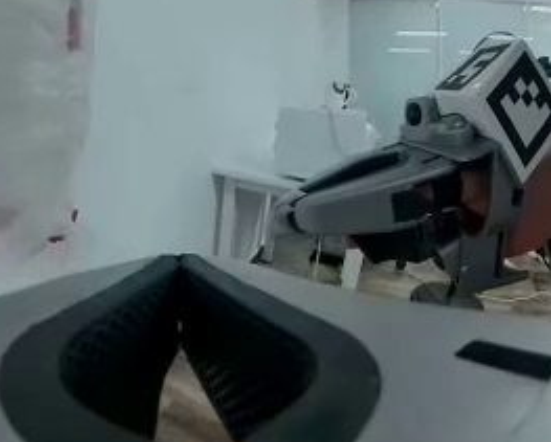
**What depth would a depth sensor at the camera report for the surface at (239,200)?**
Around 1.5 meters

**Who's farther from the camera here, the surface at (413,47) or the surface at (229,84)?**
The surface at (413,47)

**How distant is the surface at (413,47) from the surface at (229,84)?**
Around 2.9 meters

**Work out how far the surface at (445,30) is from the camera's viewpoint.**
Around 2.9 meters

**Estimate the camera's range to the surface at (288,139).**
Around 1.1 meters

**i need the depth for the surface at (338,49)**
Around 3.2 meters

